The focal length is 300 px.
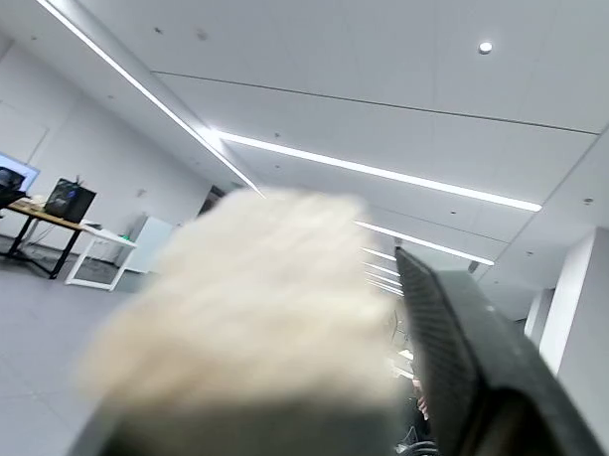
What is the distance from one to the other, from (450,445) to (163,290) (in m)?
0.077

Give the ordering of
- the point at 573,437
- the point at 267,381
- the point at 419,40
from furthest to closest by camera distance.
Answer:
the point at 419,40 > the point at 267,381 > the point at 573,437

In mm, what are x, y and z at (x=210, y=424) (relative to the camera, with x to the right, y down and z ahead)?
(-21, 43, 64)

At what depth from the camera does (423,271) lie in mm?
74

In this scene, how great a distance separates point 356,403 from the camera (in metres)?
0.069

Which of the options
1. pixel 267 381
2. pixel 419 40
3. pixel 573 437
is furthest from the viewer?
pixel 419 40

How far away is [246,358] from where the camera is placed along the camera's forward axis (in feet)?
0.230

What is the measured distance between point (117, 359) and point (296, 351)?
1.67 inches

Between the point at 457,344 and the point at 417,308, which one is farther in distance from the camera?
the point at 417,308

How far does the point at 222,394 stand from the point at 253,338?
0.045 ft

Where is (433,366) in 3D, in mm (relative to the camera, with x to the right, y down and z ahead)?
(30, 32, 67)

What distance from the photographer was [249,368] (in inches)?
2.71

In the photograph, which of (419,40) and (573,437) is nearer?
(573,437)

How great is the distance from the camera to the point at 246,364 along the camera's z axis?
6.9cm

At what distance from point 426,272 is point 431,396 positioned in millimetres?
30

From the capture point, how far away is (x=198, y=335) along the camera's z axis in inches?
2.88

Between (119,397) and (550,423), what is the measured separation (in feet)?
0.260

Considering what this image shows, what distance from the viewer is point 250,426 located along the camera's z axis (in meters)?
0.064

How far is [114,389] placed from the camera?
66 mm

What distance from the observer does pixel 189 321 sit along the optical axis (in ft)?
0.248

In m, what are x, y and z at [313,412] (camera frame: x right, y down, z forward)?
(0.002, 0.042, 0.067)

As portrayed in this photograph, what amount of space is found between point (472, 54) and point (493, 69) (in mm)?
160

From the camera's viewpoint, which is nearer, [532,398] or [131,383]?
[532,398]
